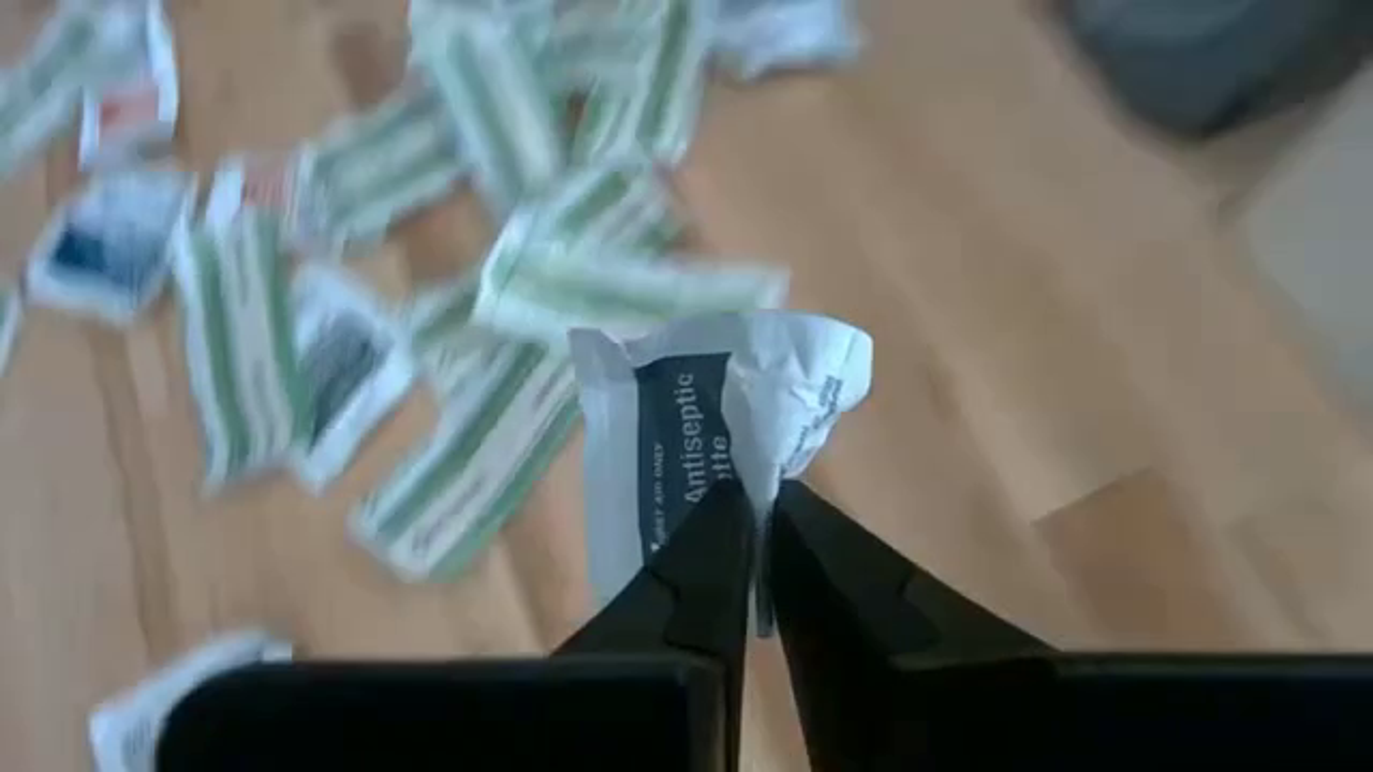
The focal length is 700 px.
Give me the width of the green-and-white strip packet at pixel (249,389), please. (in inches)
Roughly 1.3 inches.
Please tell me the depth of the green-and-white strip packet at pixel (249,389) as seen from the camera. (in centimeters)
It's roughly 20.3 centimeters from the lens.
